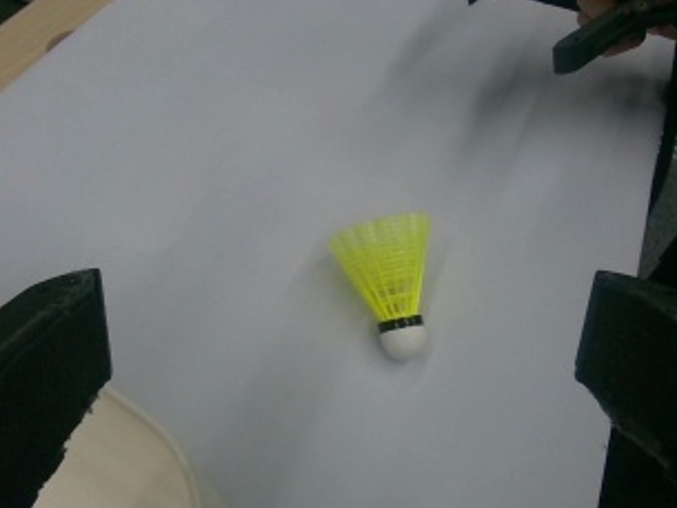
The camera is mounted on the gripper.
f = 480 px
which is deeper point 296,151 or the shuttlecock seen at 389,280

Point 296,151.

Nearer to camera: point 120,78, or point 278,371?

Point 278,371.

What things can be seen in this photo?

There is a yellow shuttlecock on a pale surface, a cream-coloured object with a curved edge, dark gripper jaws at the sides, part of a hand with a dark object at the top right, and a strip of light wood at the top left.

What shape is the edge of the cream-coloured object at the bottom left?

Its visible edge is curved and rounded.

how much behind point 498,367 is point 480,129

100 millimetres.

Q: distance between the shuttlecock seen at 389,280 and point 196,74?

267 millimetres.

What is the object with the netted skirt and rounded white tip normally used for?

It is normally hit back and forth with rackets in a game of badminton.

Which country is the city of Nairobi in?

Nairobi is in Kenya.

